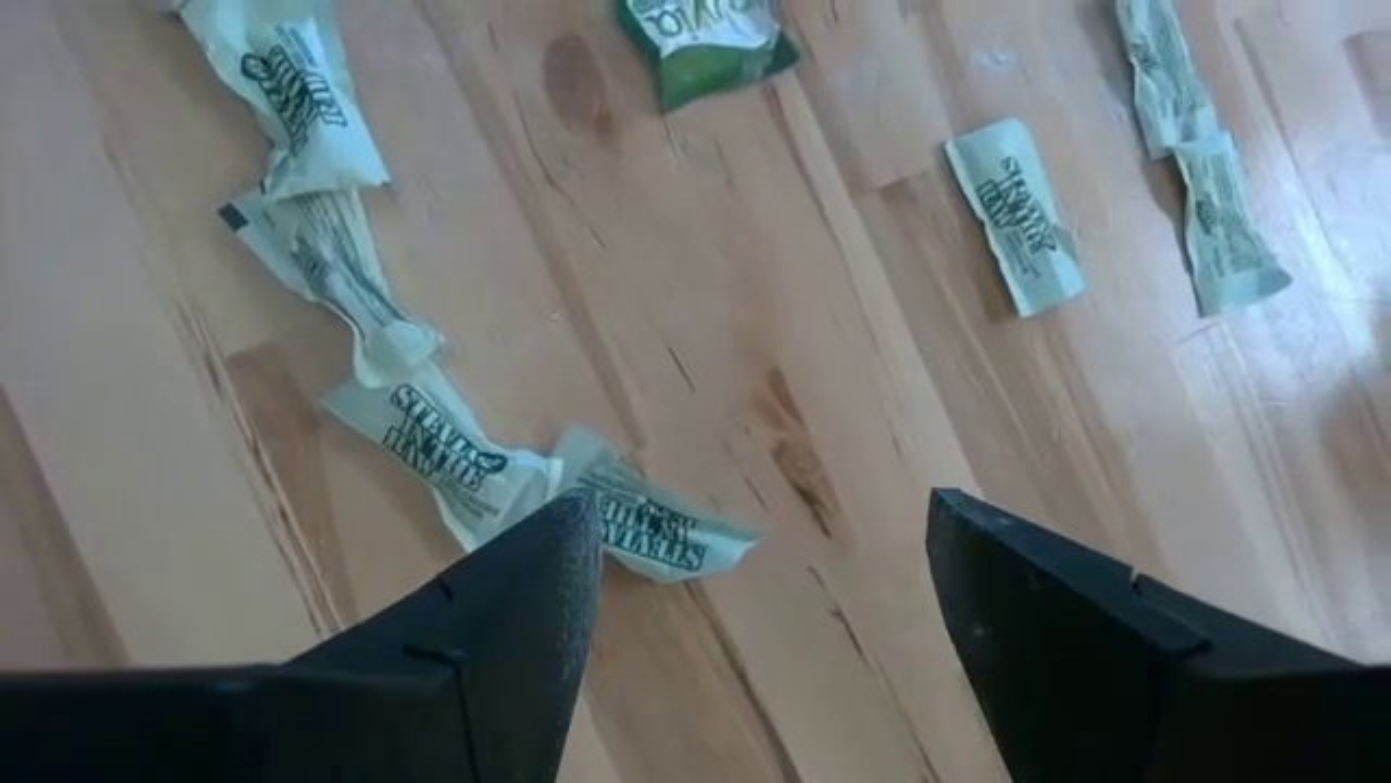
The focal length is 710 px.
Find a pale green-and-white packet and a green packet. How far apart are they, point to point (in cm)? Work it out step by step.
Pale green-and-white packet: at (679, 544), depth ≈ 18.6 cm
Green packet: at (711, 42), depth ≈ 20.3 cm
Gap across the image ≈ 14.1 cm
Depth gap = 20.3 − 18.6 = 1.7 cm
Distance = √(gap across the image² + depth gap²) = √(14.1² + 1.7²) = 14.2 cm
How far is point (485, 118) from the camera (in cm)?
19.1
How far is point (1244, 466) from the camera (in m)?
0.243
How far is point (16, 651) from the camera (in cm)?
15.6
